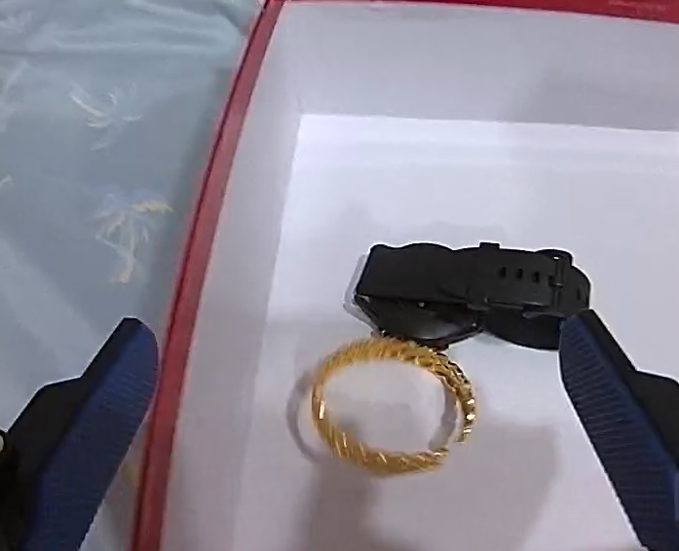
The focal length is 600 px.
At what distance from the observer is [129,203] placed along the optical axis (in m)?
0.280

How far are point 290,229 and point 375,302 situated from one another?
5.6 cm

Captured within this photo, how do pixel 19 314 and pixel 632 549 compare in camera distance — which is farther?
pixel 19 314

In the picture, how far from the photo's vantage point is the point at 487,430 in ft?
0.721

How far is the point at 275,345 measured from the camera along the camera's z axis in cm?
24.0

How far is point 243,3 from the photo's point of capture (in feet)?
1.027

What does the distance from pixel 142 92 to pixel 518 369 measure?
24.3 cm

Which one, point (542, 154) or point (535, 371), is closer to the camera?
point (535, 371)

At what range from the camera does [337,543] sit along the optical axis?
7.88 inches

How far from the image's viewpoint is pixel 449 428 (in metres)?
0.221

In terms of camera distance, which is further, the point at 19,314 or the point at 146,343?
the point at 19,314

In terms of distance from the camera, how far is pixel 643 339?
0.233m

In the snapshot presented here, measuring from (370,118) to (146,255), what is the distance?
13.1cm

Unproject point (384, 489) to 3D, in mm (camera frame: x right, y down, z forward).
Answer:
(16, 79, 211)

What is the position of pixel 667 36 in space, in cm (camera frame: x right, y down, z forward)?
(15.5, -10.6, 23.4)

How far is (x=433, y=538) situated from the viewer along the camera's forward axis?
0.657ft

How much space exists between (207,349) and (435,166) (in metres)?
0.157

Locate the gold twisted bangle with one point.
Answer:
(392, 410)
